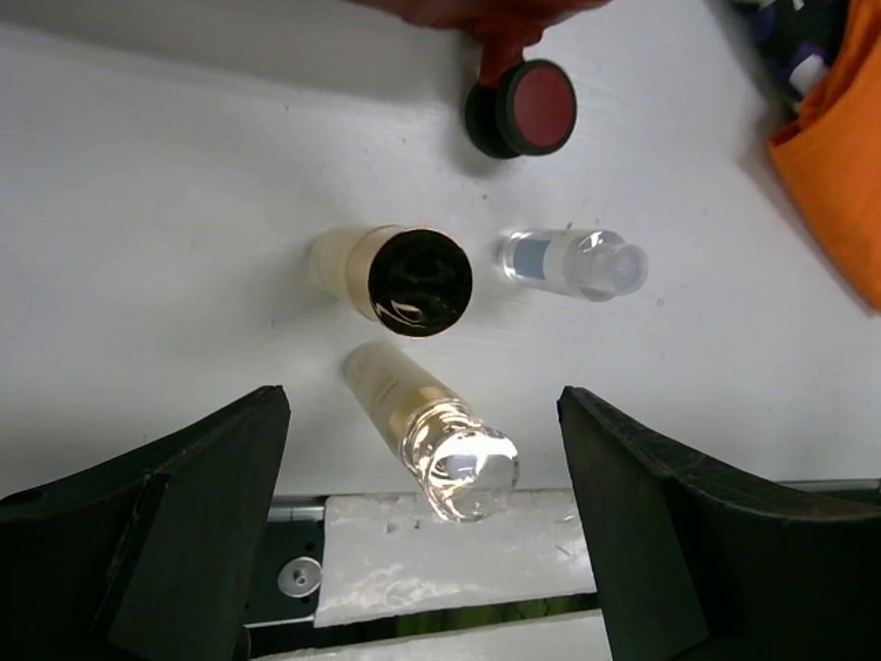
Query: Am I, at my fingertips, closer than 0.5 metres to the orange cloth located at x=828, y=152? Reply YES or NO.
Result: YES.
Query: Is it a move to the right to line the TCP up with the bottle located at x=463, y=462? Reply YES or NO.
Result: YES.
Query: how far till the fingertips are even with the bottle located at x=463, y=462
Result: 0.014 metres.
